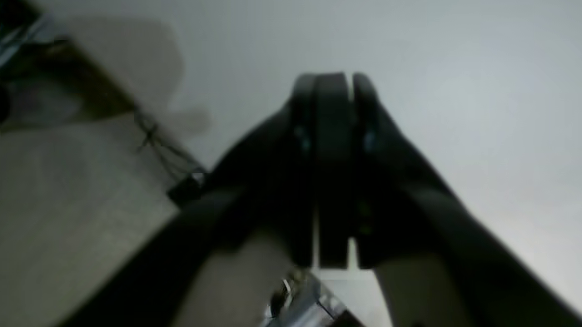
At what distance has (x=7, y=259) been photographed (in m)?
0.927

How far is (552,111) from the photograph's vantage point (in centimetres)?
22.3

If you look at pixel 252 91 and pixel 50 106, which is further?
pixel 50 106

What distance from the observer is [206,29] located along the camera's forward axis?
8.03 inches

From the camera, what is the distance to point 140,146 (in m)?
0.894

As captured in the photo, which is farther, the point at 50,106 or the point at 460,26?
the point at 50,106

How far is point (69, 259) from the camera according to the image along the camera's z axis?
0.934 metres

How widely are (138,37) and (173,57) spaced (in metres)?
0.017

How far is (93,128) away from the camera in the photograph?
2.885 ft

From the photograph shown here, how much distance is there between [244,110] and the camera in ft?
0.701

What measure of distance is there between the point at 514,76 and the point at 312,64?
0.103 metres

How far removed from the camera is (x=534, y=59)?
0.216m

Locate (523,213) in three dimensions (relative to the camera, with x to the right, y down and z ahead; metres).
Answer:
(0.125, 0.027, 0.236)

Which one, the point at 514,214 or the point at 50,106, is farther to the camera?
the point at 50,106

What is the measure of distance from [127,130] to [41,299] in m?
0.379

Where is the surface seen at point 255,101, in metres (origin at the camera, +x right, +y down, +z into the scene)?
(-0.016, -0.030, 0.213)

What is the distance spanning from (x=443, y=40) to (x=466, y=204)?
8.6cm

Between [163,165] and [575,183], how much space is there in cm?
78.4

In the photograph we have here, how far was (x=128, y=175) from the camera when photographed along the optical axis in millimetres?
906

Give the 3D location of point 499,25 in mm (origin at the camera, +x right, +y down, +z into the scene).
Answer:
(103, -68, 211)

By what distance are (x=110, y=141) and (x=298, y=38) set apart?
30.01 inches
